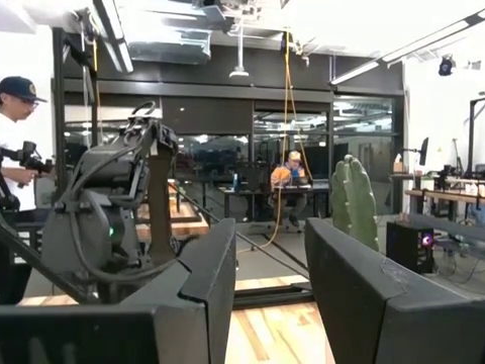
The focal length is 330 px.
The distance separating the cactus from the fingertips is 391 millimetres.
